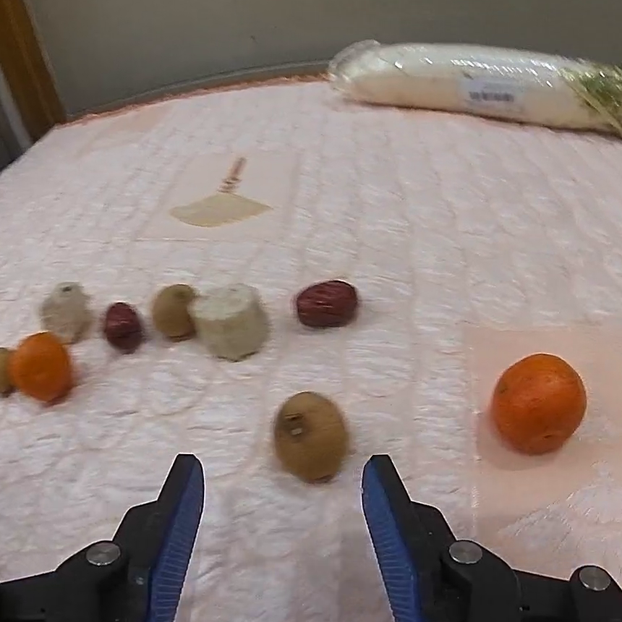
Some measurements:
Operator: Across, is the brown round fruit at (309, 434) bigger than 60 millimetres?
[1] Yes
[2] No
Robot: [2] No
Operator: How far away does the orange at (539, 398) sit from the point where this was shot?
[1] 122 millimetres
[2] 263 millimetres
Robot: [1] 122 millimetres
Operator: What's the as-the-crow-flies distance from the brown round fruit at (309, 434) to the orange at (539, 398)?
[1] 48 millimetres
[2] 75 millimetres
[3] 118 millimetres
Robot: [2] 75 millimetres
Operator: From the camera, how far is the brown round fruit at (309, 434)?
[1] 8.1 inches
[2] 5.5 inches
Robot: [2] 5.5 inches
